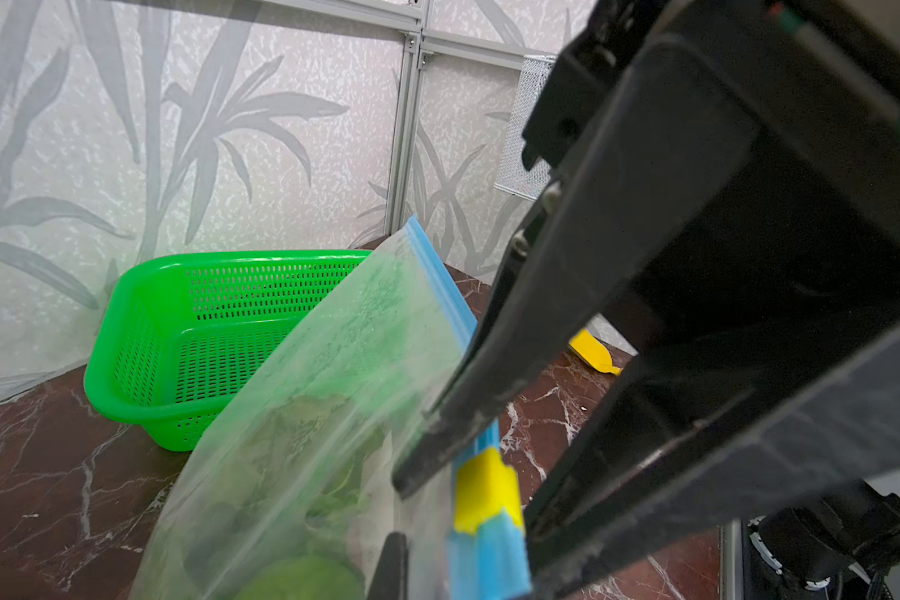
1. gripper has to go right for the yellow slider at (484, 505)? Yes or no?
Yes.
